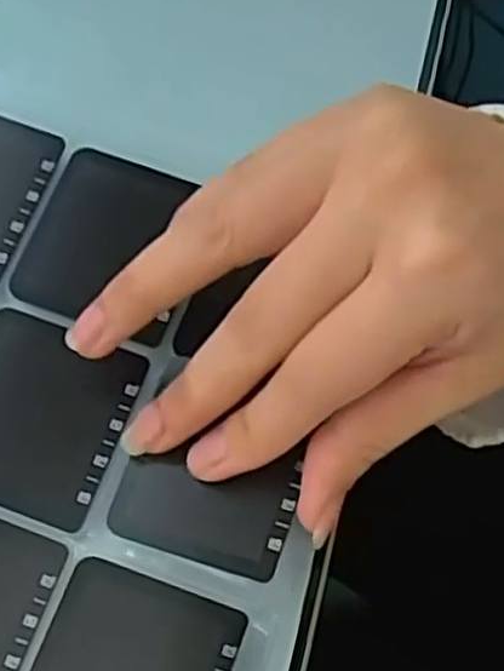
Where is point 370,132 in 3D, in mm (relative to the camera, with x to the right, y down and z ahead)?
(26, -44, 197)

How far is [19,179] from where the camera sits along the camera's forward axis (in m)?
0.268

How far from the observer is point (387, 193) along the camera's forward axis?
187mm

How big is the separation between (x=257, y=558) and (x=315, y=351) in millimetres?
61

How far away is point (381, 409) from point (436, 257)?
5.0 centimetres

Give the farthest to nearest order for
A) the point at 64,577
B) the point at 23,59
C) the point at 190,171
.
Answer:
1. the point at 190,171
2. the point at 23,59
3. the point at 64,577

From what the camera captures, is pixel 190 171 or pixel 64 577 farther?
pixel 190 171

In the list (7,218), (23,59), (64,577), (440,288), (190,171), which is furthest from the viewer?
(190,171)

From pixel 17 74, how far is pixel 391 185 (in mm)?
525

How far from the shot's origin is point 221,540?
0.222 metres

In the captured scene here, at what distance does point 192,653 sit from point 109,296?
9.6 centimetres

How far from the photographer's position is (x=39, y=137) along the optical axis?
10.84 inches

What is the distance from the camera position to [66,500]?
23.0 cm

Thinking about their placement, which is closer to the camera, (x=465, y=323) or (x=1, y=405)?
(x=465, y=323)

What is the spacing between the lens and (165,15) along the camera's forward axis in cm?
60.5

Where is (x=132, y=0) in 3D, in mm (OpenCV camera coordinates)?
(-81, -220, 596)

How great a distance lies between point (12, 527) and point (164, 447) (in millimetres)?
48

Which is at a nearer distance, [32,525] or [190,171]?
[32,525]

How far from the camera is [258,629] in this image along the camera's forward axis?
0.223 meters

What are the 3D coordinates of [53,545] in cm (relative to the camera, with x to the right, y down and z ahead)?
(-5.5, 5.8, 22.5)

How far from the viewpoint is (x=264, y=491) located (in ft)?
0.745

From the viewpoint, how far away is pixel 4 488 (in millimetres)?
231
